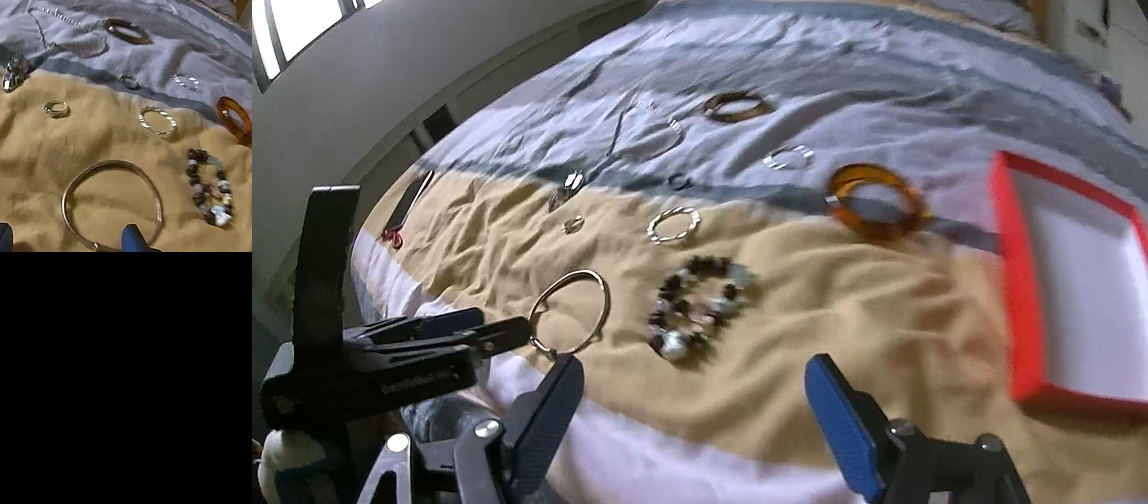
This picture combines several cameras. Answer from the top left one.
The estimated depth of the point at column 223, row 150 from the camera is 23.8 cm.
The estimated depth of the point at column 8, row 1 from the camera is 30.5 cm.
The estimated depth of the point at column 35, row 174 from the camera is 13.8 cm.
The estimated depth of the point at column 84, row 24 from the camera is 31.3 cm.
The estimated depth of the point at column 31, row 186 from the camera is 13.4 cm.
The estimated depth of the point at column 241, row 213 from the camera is 18.1 cm.
